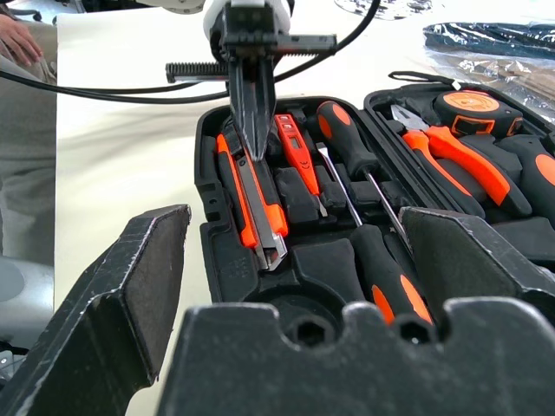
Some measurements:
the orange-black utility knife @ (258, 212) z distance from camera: 20.9 centimetres.
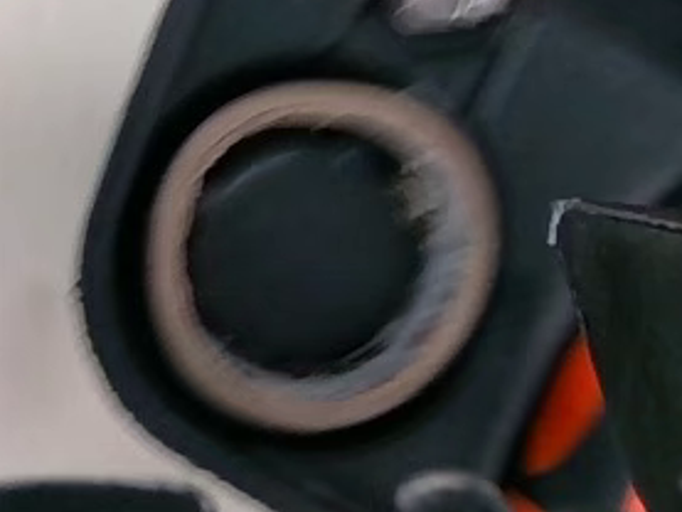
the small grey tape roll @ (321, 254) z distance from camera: 13.2 centimetres.
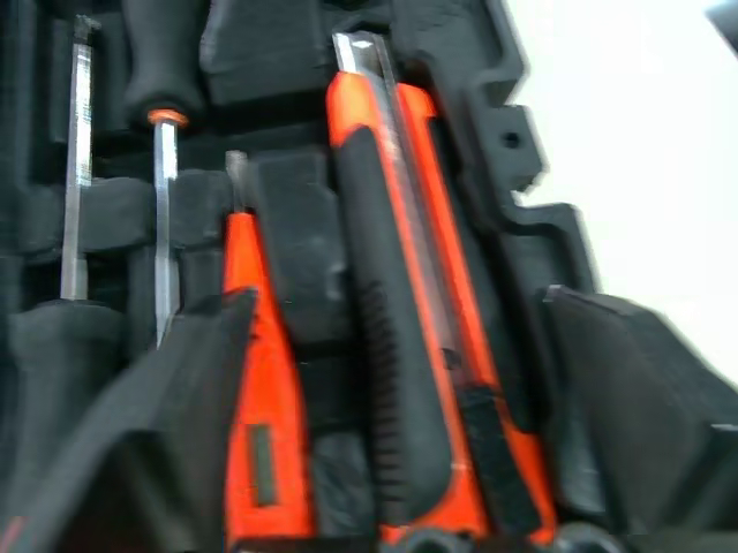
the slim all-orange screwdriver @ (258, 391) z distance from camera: 9.9 centimetres.
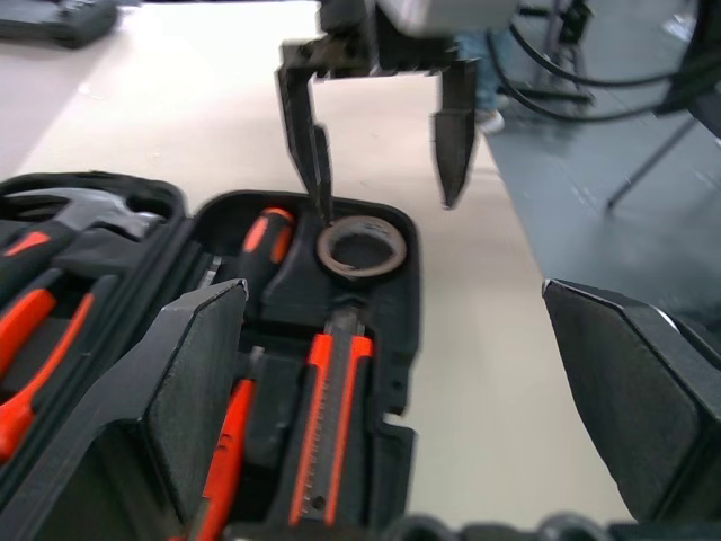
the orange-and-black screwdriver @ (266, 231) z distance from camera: 26.7 centimetres.
